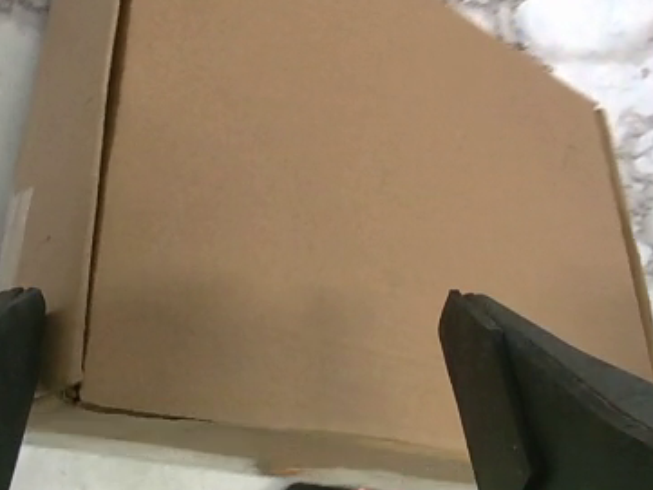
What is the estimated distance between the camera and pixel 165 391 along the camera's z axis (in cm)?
15.4

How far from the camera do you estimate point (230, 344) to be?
16.7cm

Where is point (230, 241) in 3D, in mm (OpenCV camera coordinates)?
(-24, -1, 174)

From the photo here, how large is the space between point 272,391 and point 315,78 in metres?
0.09

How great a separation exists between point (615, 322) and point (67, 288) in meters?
0.24

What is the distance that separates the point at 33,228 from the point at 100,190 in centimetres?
4.1

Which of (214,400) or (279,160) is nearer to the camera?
(214,400)

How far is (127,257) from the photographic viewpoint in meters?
0.15

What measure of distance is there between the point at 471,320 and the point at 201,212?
7.0cm

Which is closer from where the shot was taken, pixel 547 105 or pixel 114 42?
pixel 114 42

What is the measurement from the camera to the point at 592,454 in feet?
0.29

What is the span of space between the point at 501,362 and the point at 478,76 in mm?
177

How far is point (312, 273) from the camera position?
7.51 inches

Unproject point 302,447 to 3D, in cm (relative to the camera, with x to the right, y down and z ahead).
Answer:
(-0.7, 5.5, 19.7)

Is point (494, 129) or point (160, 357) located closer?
point (160, 357)

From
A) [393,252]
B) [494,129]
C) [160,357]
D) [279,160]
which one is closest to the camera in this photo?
[160,357]

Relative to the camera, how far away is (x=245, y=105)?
0.19 meters

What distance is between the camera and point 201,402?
6.26 inches

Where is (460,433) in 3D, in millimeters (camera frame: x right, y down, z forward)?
(40, 56, 217)

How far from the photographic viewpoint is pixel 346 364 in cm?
19.2

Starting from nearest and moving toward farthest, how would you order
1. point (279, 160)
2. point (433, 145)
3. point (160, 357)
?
point (160, 357) < point (279, 160) < point (433, 145)

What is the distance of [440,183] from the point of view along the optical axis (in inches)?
9.47

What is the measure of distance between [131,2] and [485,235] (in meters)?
0.14
